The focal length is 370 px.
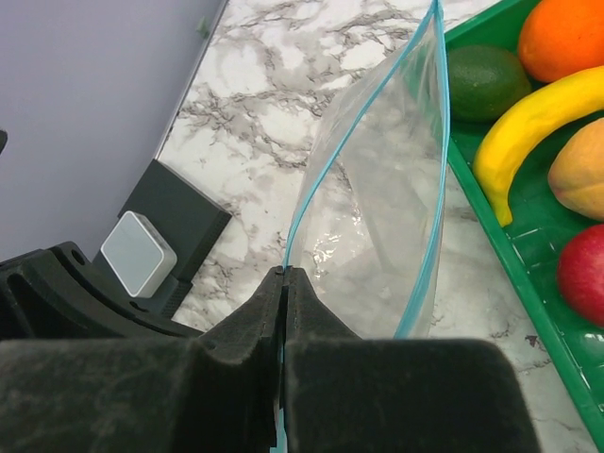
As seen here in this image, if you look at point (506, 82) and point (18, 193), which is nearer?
point (506, 82)

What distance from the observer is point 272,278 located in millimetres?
131

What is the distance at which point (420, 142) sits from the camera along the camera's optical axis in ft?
1.213

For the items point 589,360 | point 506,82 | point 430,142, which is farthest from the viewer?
point 430,142

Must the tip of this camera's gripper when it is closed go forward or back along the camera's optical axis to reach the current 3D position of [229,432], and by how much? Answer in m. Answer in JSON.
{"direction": "back", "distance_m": 0.095}

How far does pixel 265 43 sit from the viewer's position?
516 millimetres

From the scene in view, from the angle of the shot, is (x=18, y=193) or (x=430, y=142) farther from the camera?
(x=18, y=193)

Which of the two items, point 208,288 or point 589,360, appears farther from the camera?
point 208,288

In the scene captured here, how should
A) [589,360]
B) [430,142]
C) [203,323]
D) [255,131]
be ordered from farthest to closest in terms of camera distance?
[255,131]
[203,323]
[430,142]
[589,360]

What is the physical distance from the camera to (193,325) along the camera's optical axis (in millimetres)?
450

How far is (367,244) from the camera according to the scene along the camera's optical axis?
37.6cm

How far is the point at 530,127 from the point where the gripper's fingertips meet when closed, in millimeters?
236

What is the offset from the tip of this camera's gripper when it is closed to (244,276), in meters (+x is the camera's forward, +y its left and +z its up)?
(0.287, 0.065, -0.036)

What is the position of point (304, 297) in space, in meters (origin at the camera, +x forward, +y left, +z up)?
(0.109, 0.000, -0.020)

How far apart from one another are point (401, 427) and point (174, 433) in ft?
0.070

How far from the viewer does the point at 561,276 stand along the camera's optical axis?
0.260 metres

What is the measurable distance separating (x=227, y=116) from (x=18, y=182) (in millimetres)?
281

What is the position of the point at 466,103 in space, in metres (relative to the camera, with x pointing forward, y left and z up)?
(0.318, -0.140, 0.109)

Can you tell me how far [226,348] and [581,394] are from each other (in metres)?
0.260

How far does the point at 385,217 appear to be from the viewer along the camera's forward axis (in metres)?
0.374

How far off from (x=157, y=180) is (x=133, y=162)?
4.49 inches

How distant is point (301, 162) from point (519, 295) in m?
0.271

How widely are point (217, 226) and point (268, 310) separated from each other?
1.211ft

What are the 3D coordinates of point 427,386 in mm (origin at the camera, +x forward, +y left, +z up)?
(30, -10, -13)

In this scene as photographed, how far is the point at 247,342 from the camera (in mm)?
77

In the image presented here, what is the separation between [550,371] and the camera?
29.0 centimetres

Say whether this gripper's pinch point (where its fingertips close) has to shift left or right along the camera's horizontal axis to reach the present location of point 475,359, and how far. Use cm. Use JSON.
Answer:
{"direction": "right", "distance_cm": 2.0}
